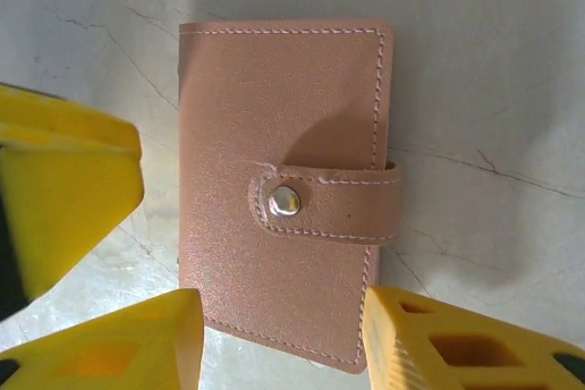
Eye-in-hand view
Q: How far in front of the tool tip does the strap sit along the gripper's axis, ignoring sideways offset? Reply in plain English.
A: Projected onto the approach axis, the distance from the fingertips to the strap comes to 3.7 cm.
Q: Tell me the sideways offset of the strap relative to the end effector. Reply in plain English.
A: Compared with the fingertips, the strap sits off to the side by 1.8 cm to the right.
